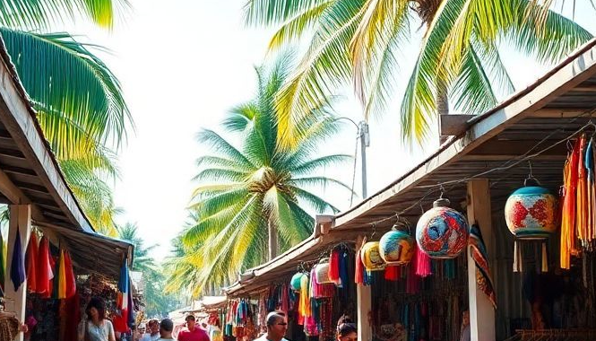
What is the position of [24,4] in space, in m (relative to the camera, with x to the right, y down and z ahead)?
(-3.76, -2.29, 13.13)

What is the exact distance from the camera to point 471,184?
371 inches

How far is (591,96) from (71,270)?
9540 mm

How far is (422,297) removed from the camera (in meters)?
14.9

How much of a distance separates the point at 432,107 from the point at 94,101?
5.18m

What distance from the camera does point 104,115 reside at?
14.9 meters

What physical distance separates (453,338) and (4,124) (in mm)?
8317

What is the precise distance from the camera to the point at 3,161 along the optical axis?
374 inches

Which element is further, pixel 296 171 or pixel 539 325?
pixel 296 171

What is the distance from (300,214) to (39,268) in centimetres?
2198

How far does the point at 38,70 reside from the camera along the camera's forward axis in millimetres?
14639

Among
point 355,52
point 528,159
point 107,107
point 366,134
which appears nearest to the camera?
point 528,159

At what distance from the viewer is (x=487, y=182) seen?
941cm

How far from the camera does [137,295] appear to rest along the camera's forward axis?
35657 mm

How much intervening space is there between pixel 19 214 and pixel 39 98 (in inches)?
170

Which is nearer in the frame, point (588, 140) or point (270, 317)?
point (588, 140)

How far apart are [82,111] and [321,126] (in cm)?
1862

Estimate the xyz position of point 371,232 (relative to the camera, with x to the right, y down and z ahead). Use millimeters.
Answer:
(1063, 897, 14006)

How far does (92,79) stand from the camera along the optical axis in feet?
48.7

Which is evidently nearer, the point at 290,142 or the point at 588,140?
the point at 588,140

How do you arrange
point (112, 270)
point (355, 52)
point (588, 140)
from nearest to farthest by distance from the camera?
1. point (588, 140)
2. point (355, 52)
3. point (112, 270)

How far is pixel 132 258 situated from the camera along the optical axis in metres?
17.0

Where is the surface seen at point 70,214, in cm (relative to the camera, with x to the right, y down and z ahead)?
(-278, 53, 1178)
